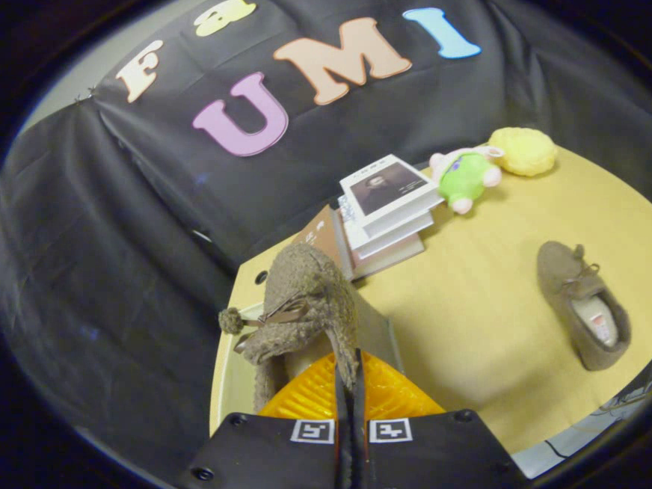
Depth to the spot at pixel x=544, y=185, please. 0.369 meters
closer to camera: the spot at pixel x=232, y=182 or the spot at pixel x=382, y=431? The spot at pixel x=382, y=431
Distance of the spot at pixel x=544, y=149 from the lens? 0.343 meters
